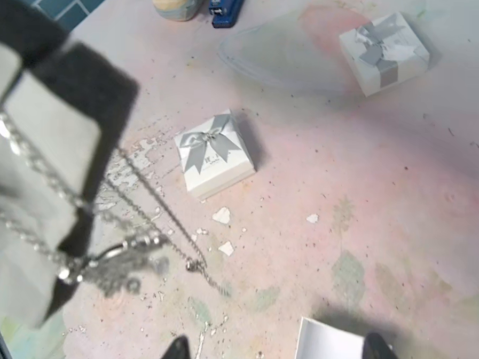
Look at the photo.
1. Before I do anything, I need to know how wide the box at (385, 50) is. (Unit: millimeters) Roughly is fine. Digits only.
79
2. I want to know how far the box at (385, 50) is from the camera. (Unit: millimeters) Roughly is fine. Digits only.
405
